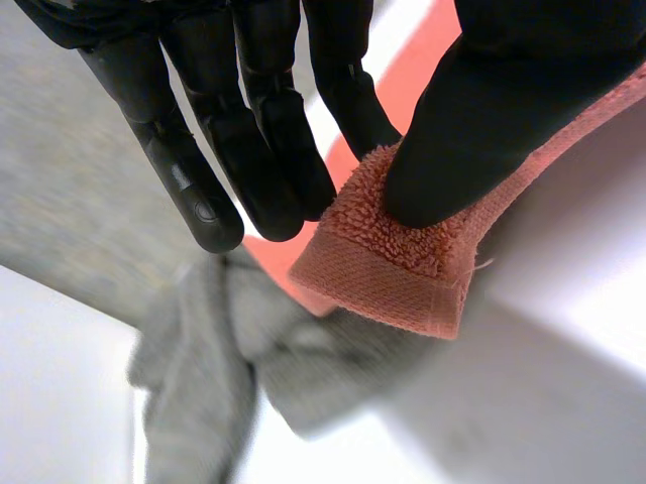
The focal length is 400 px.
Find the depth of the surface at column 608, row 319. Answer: 6.9 in
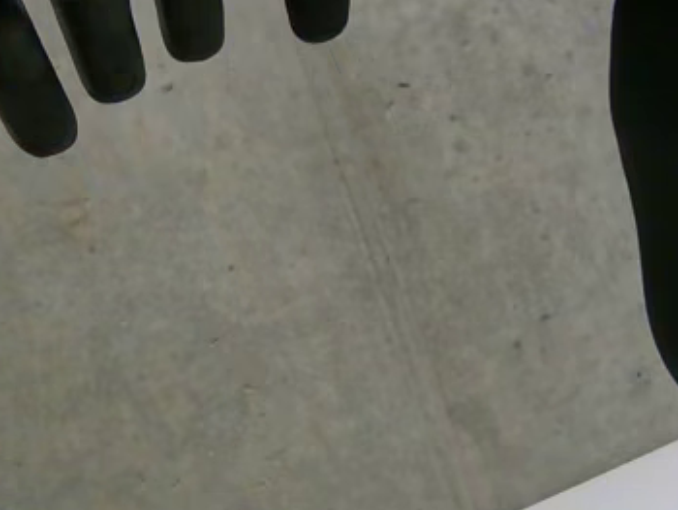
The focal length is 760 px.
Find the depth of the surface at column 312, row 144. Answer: 28.1 in
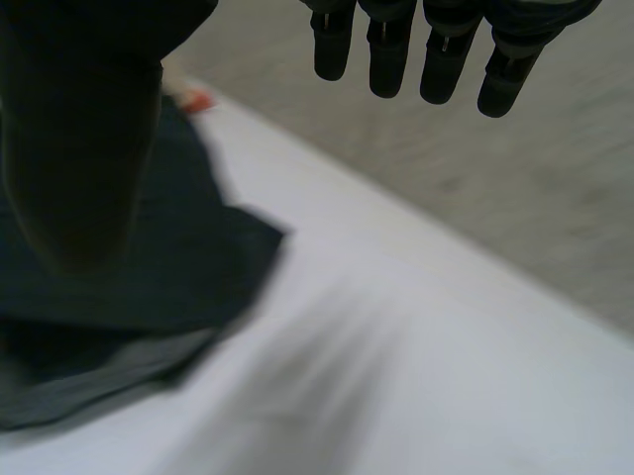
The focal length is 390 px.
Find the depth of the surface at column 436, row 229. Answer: 26.9 in
